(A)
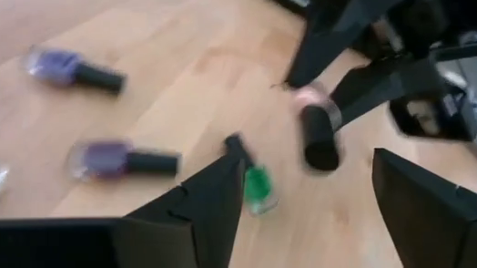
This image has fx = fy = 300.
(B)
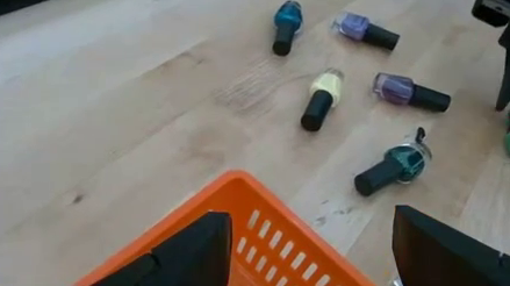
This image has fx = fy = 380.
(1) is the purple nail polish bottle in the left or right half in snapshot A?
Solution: left
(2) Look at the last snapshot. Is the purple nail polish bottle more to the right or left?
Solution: right
